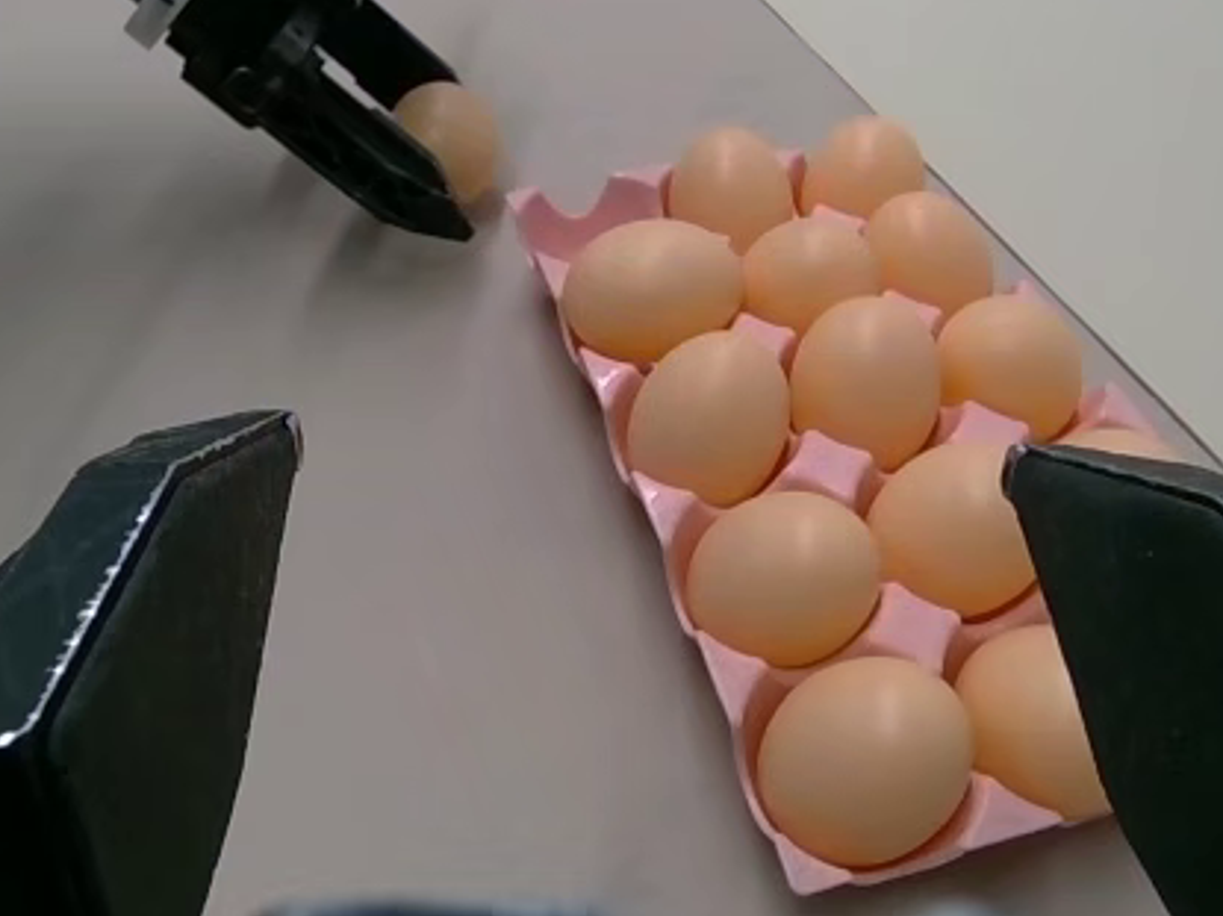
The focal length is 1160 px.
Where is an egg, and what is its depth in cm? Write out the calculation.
Pixel: (864, 752)
Endpoints: (805, 850), (924, 671)
Size in the image = √((924 - 805)² + (850 - 671)²) = 215 px
Physical size ≈ 4.4 cm
Depth = focal length · physical size / size in the image = 1160 · 4.4 / 215 = 23.7 cm
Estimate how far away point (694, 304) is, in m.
0.321
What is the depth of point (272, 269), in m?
0.379
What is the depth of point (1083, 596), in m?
0.091
